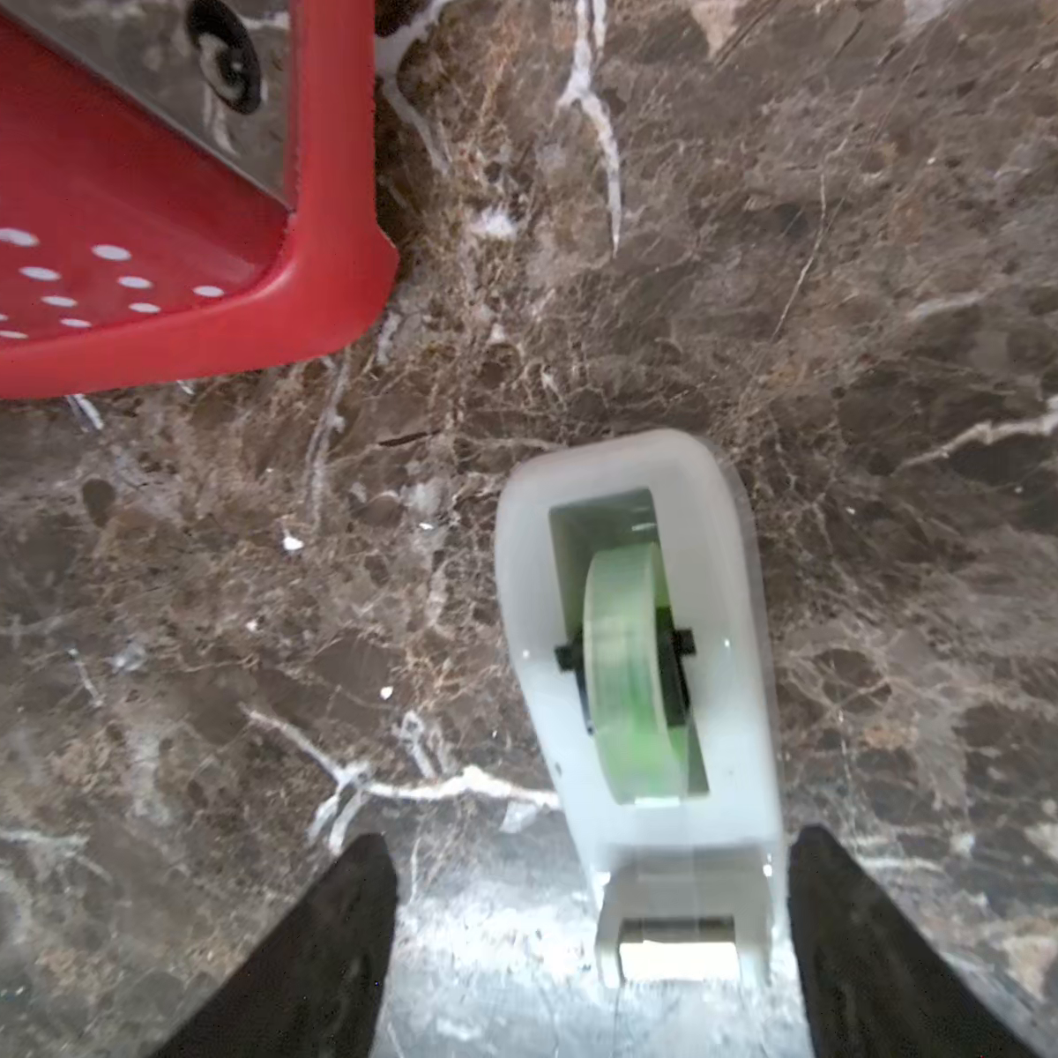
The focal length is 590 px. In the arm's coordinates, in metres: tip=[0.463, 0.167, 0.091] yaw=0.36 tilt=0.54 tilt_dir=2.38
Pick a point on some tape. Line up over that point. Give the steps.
Tape: pixel (640, 659)
Going straight down, the gripper lands at: (629, 791)
Gap right in the image ≈ 0.005 m
Gap up in the image ≈ 0.027 m
Image right, in the arm's axes = (cos(yaw), sin(yaw)) = (cos(0.36), sin(0.36)) = (0.936, 0.352)
Image up, in the arm's axes = (-sin(yaw), cos(yaw)) = (-0.352, 0.936)
Move = gap right × image right + gap up × image up = 0.005 × (0.936, 0.352) + 0.027 × (-0.352, 0.936) = (-0.005, 0.027) m
Goal = tip + move = (0.463, 0.167) + (-0.005, 0.027) = (0.458, 0.194) m
Length of the move = √((-0.005)² + 0.027²) = 0.027 m
Lined up already (within 0.02 m)? 0.027 ≥ 0.02, so no
